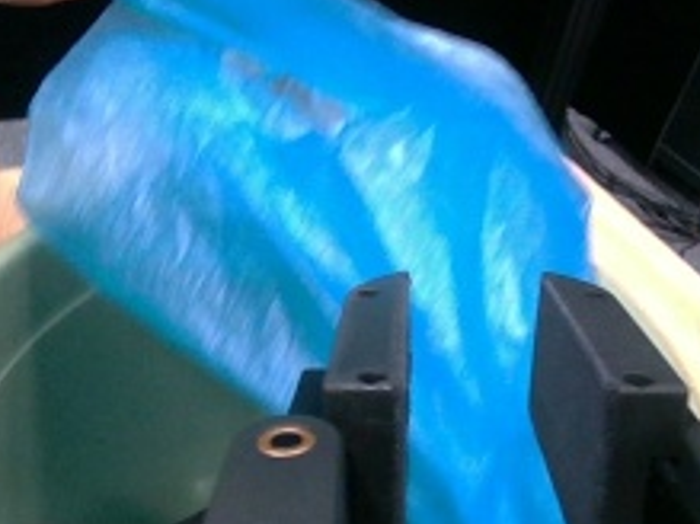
What depth does the camera see the point at x=586, y=39 at? It's about 150.2 cm away.
Is it the point at x=692, y=484 or the point at x=576, y=298 that's farther from the camera? The more distant is the point at x=576, y=298.
Looking at this photo, what's the depth of the point at x=359, y=400? About 7.4 cm from the camera.
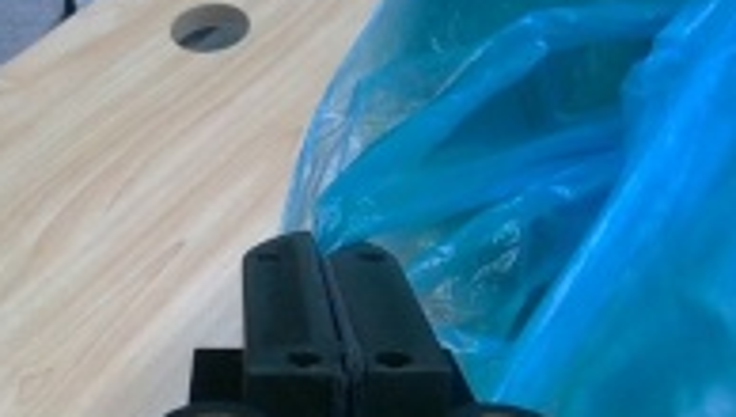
What depth does the camera see the point at x=210, y=28 at? It's about 52.0 cm away.
Is it the point at x=39, y=346 or the point at x=1, y=145 that's farther from the camera? The more distant is the point at x=1, y=145.
Looking at this photo, what's the depth of the point at x=184, y=199? About 42.3 cm from the camera.
